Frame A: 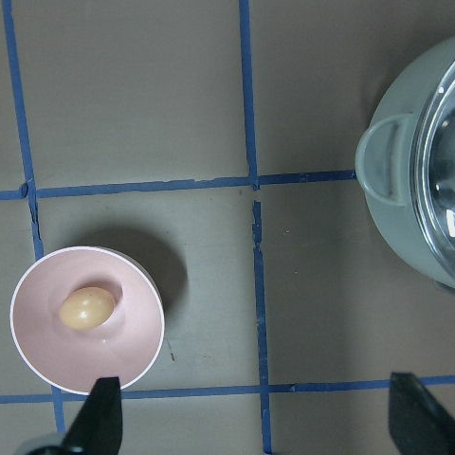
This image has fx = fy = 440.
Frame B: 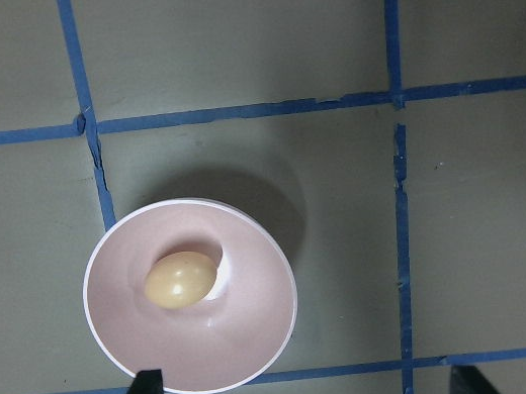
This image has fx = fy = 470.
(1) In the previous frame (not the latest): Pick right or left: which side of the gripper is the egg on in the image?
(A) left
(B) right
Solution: A
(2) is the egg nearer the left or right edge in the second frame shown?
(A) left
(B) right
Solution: A
